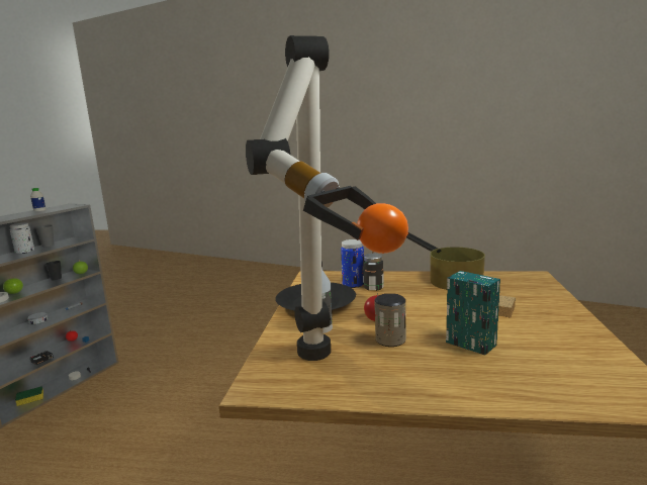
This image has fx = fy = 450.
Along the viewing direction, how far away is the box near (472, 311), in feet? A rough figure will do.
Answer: The box near (472, 311) is at a depth of 3 ft.
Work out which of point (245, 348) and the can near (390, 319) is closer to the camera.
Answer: In this photo, of point (245, 348) and the can near (390, 319), the one closer to the camera is the can near (390, 319).
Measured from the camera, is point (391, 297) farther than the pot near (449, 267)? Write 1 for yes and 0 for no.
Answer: 0
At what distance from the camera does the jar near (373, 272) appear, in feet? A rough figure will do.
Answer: The camera depth at the jar near (373, 272) is 5 ft.
